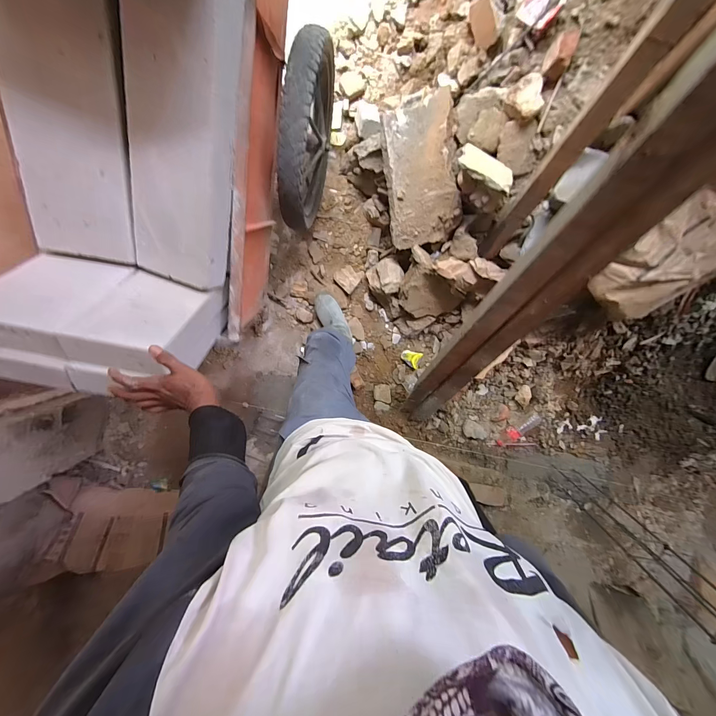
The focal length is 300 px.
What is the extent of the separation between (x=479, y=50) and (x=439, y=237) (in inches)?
22.37

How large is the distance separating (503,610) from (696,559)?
6.700 ft

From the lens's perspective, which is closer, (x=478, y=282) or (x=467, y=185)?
(x=467, y=185)

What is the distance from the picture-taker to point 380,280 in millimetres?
1220

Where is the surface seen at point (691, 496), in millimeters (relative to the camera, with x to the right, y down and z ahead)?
(1567, 649, 1430)

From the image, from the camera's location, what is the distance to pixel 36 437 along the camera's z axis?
1.002 m

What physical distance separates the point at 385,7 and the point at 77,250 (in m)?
1.366

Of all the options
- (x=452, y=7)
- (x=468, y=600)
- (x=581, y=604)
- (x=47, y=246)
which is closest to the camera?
(x=468, y=600)

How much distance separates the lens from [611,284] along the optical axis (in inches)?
35.44

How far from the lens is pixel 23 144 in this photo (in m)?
0.603

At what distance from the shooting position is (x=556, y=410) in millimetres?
1430

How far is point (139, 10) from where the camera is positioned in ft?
1.767

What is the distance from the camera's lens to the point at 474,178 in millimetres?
862

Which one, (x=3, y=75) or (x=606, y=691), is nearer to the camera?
(x=606, y=691)

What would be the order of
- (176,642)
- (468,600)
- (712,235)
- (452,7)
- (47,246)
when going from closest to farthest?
(176,642), (468,600), (47,246), (712,235), (452,7)

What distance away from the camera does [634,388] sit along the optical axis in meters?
1.361

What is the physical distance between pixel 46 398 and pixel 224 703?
1357mm

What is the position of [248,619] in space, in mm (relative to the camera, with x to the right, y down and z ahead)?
(-69, 166, 193)

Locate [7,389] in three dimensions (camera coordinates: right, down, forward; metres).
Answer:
(-1.095, 0.098, 0.953)

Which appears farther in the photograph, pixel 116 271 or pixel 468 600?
pixel 116 271

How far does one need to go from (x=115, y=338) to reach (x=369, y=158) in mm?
999

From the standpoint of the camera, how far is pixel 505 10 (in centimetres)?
89.9

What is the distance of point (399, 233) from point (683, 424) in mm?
1532
